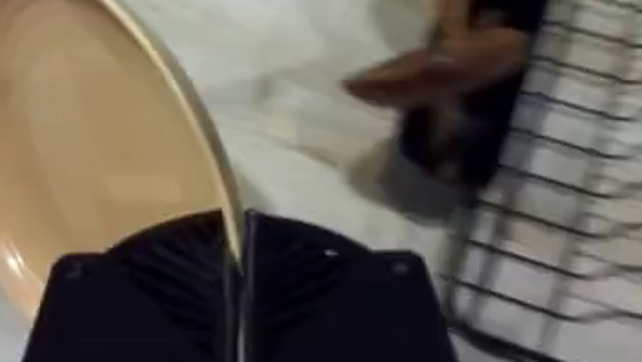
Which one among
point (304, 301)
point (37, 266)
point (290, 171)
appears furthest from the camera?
point (290, 171)

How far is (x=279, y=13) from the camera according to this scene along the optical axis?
0.473m

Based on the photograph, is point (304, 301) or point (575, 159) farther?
point (575, 159)

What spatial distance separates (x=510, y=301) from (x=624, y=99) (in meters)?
0.166

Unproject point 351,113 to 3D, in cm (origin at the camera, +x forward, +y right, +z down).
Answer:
(46.4, 2.0, -4.6)

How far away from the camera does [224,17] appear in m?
0.467

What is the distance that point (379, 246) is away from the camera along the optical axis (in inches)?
17.65

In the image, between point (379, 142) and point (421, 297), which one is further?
point (379, 142)

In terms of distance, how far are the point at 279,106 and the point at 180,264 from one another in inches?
11.98

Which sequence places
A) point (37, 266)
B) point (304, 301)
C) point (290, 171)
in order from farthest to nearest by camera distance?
point (290, 171), point (37, 266), point (304, 301)

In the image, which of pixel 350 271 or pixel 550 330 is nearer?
pixel 350 271

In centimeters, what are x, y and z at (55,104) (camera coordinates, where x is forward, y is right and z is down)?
(21.6, -9.0, -2.6)

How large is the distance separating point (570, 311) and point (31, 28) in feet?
1.243

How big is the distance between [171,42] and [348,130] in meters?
0.138

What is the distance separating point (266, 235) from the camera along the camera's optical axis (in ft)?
0.557

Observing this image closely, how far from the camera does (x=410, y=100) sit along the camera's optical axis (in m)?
0.236

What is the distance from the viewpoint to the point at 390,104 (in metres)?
0.241

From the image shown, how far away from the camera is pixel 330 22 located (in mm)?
476

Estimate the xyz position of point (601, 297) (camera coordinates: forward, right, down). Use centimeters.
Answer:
(46.1, 17.9, 7.5)

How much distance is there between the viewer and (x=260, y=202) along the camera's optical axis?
0.442m

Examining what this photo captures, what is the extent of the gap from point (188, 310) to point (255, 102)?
31.9 centimetres

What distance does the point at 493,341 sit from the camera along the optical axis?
0.440m

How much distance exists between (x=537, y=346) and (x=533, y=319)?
1.7 centimetres
